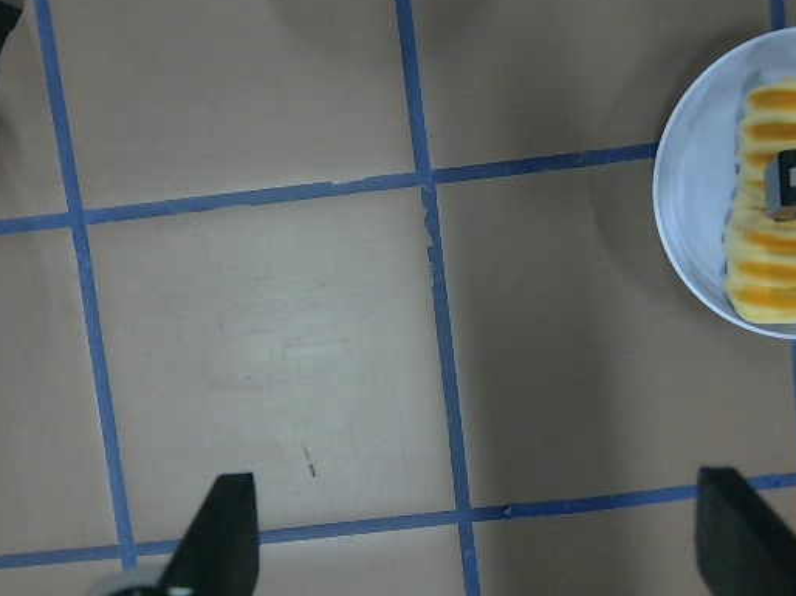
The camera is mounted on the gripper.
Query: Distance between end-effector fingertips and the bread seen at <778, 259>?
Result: ~13.9 in
